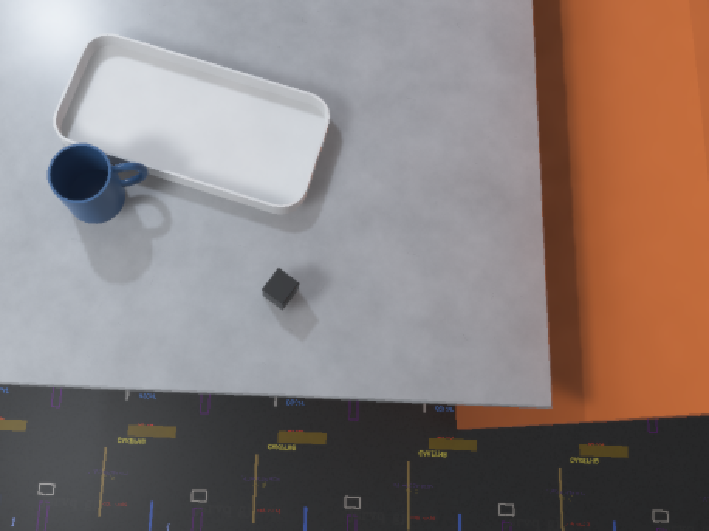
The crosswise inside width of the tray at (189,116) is 14.9 cm.
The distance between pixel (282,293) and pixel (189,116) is 26.6 cm.
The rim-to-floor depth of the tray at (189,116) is 2.7 cm.
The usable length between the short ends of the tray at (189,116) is 32.1 cm.
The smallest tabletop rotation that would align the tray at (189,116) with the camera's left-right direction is 17 deg.
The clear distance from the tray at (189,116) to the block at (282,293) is 7.6 cm.
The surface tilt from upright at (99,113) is 90 deg.
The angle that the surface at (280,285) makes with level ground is 0 deg.
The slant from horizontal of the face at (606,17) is 90 deg.
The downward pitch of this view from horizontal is 76 deg.
